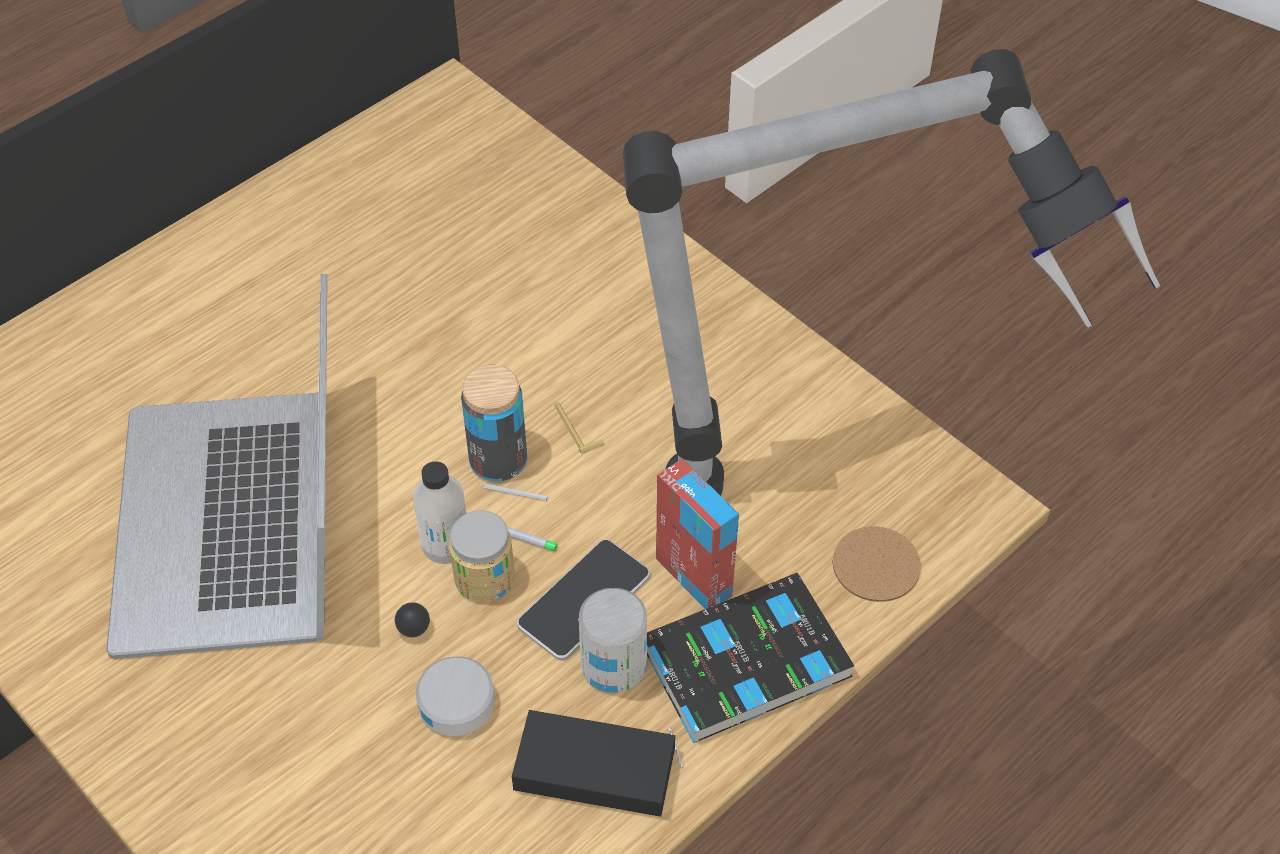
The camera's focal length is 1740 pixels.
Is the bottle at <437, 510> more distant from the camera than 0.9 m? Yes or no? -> Yes.
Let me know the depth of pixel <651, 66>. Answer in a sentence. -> It's about 3.87 m away.
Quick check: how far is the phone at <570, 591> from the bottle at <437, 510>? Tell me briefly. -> approx 0.18 m
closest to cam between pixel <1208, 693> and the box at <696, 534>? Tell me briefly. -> The box at <696, 534>, I think.
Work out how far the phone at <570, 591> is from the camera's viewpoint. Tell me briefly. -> 2.02 m.
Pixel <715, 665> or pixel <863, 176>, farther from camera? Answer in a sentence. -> Pixel <863, 176> sits farther back.
